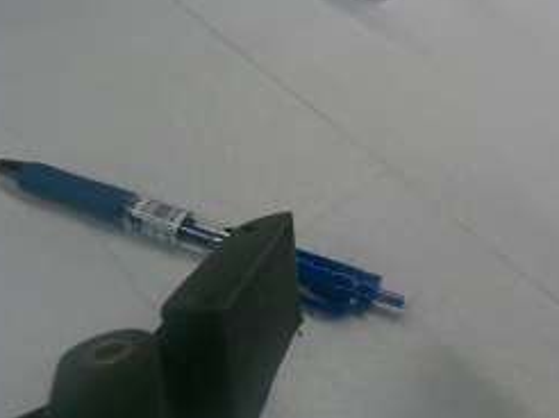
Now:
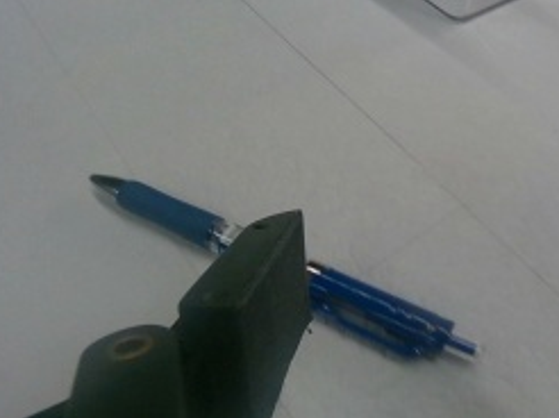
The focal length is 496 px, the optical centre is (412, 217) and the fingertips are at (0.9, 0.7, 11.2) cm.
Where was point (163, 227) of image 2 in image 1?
[70, 208]
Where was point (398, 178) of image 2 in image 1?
[322, 146]
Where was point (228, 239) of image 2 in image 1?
[144, 213]
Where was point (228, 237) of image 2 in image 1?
[142, 211]
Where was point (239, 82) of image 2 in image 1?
[154, 64]
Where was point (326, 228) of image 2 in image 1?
[249, 198]
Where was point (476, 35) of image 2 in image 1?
[398, 10]
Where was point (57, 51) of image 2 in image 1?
out of view
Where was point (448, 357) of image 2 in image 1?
[377, 312]
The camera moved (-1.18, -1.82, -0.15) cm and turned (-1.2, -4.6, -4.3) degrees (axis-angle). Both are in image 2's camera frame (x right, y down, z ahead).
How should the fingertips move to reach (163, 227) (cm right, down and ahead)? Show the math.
Match in image 1: (70, 208)
Lens distortion: small
Without the rotation = (70, 208) rotated by (1.2, 4.6, 4.3) degrees = (127, 175)
Disparity in y = 175 - 227 = -52 px
Pixels from centre = 175 - 217 = -42 px
Depth = (focal length × move down - pixels from centre × move ahead) / disparity = (496 × (-1.82) - (-42) × (-0.15)) / (-52) = (-902.72 - 6.3) / (-52) = -909.02 / (-52) = 17.5 cm
Right of the camera = (x - centre x) × depth / focal length = (163 - 412) × 17.5 / 496 = -8.8 cm
Down from the camera = (y - centre y) × depth / focal length = (227 - 217) × 17.5 / 496 = 0.4 cm
Offset = (right, down, depth) - fingertips = (-8.8, 0.4, 17.5) - (0.9, 0.7, 11.2) = (-9.7, -0.3, 6.3) cm
Between the fingers? no
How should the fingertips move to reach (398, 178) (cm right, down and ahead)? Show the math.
Match in image 1: (322, 146)
Lens distortion: small
Without the rotation = (322, 146) rotated by (1.2, 4.6, 4.3) degrees = (368, 131)
Disparity in y = 131 - 178 = -47 px
Pixels from centre = 131 - 217 = -86 px
Depth = (focal length × move down - pixels from centre × move ahead) / disparity = (496 × (-1.82) - (-86) × (-0.15)) / (-47) = (-902.72 - 12.9) / (-47) = -915.62 / (-47) = 19.5 cm
Right of the camera = (x - centre x) × depth / focal length = (398 - 412) × 19.5 / 496 = -0.6 cm
Down from the camera = (y - centre y) × depth / focal length = (178 - 217) × 19.5 / 496 = -1.5 cm
Offset = (right, down, depth) - fingertips = (-0.6, -1.5, 19.5) - (0.9, 0.7, 11.2) = (-1.5, -2.2, 8.3) cm
Between the fingers? no
